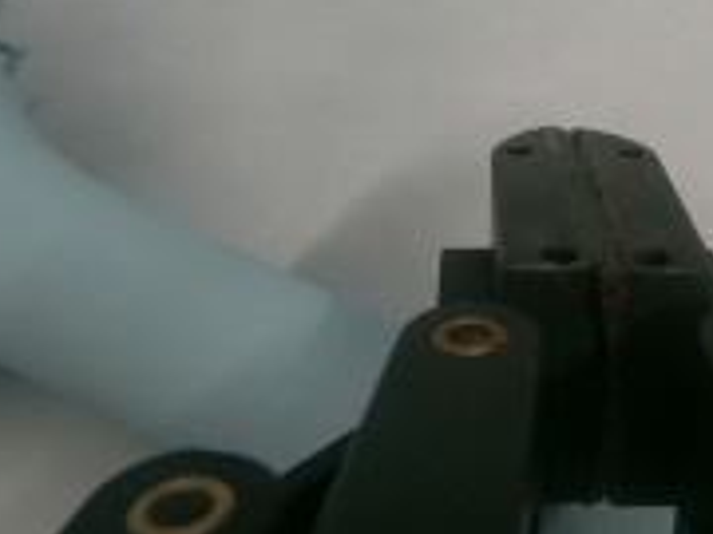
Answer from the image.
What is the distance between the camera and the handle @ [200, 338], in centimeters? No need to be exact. I'd estimate 9 cm.
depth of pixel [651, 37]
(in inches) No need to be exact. 5 in, roughly.
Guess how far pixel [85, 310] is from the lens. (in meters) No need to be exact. 0.09 m, roughly.
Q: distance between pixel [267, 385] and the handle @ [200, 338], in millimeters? ~8 mm
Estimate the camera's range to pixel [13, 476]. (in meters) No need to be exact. 0.11 m or so.
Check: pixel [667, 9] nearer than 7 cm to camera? No
